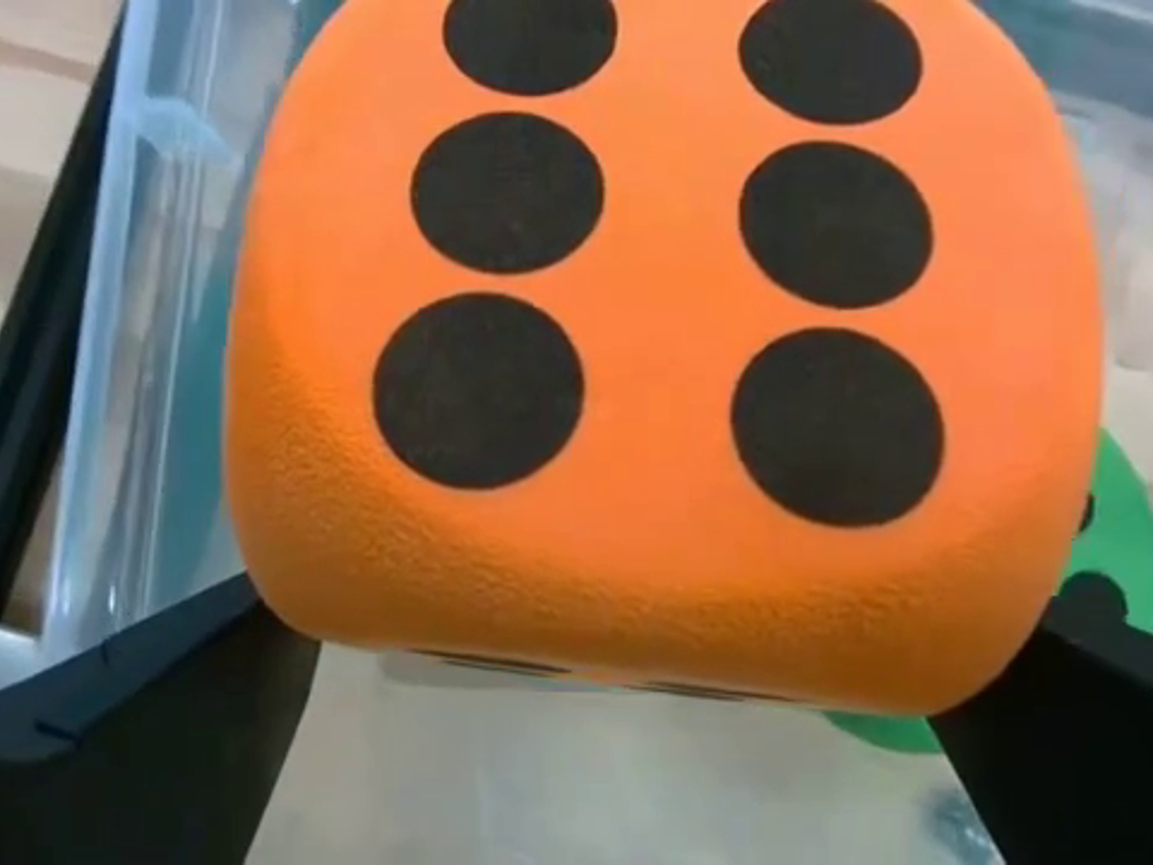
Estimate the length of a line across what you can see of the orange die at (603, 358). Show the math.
Physical size ≈ 7.4 cm
Edge pixels: (231, 358), (1101, 358)
Apparent size = 1101 - 231 = 870 px
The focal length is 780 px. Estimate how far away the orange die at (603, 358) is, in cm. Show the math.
Depth = focal length · physical size / apparent size = 780 · 7.4 / 870 = 6.6 cm
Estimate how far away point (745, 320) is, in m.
0.064
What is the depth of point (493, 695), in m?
0.252
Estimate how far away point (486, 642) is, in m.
0.066
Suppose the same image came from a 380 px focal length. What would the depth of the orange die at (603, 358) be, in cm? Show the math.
Depth = focal length · physical size / apparent size = 380 · 7.4 / 870 = 3.2 cm
